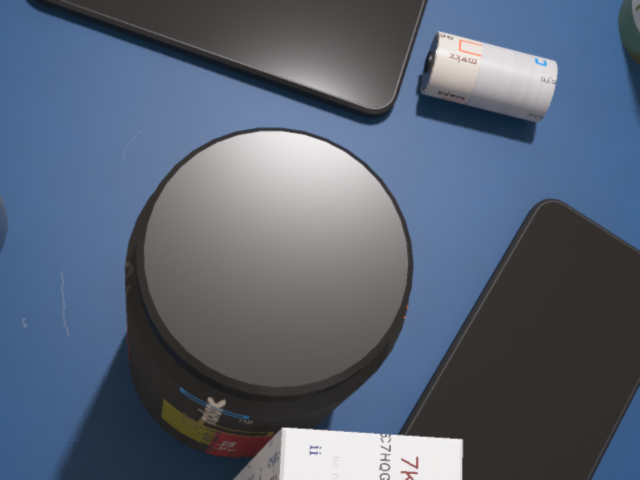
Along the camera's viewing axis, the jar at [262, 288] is 29.9 cm out.
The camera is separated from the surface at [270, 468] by 26.3 cm.
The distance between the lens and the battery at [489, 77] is 45.2 cm.
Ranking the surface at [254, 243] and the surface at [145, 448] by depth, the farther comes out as the surface at [145, 448].
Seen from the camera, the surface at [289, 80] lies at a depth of 45.6 cm.
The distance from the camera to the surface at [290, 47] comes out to 46.0 cm.
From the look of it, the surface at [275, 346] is 29.5 cm from the camera.
